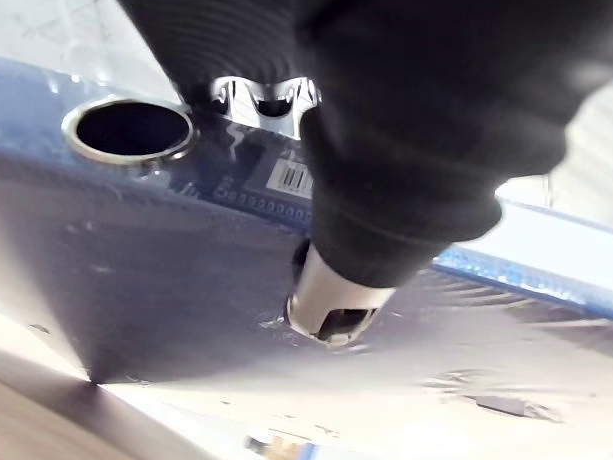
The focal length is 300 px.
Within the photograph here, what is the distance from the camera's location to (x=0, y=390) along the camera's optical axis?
5.31 inches

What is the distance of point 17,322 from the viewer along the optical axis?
0.547ft

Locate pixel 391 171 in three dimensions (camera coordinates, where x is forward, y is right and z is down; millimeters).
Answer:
(46, 13, -9)

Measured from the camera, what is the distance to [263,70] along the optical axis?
7.3 cm

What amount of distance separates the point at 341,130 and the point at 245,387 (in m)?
0.171

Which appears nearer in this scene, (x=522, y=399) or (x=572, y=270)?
(x=572, y=270)

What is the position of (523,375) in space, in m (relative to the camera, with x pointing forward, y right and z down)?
(0.105, 0.078, 0.052)

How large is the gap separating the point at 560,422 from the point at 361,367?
0.089 m

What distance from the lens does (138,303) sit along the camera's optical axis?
124 millimetres

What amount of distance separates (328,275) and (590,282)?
75 millimetres

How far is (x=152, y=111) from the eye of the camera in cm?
9.1

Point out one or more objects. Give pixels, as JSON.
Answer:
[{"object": "polished metal ring", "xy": [128, 130]}]

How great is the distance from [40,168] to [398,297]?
4.07 inches

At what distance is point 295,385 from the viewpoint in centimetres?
15.4

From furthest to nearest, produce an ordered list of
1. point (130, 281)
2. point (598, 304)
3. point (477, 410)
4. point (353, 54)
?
point (477, 410) > point (130, 281) > point (598, 304) > point (353, 54)

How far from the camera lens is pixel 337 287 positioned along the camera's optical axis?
69 mm

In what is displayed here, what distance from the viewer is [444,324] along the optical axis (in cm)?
9.3

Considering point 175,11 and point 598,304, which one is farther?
point 598,304
